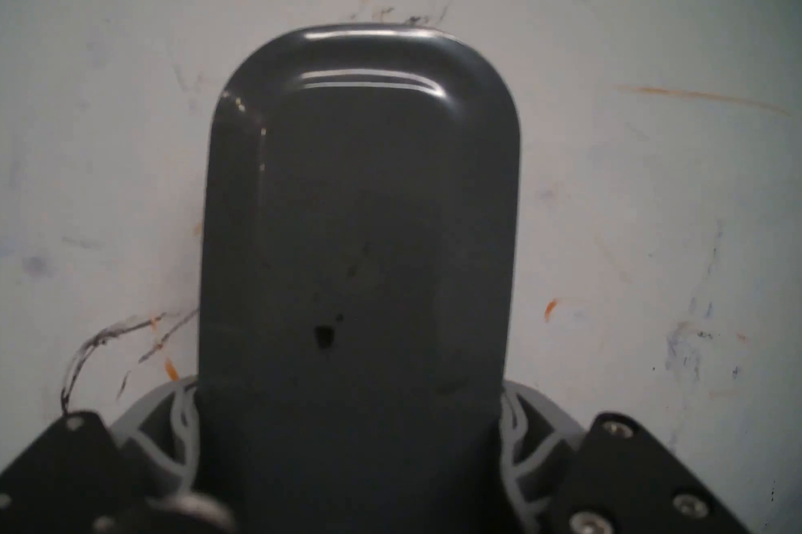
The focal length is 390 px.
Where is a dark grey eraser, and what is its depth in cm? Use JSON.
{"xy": [361, 243], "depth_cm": 8.4}
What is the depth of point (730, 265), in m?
0.11
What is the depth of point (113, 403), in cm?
10.5
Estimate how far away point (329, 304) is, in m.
0.09
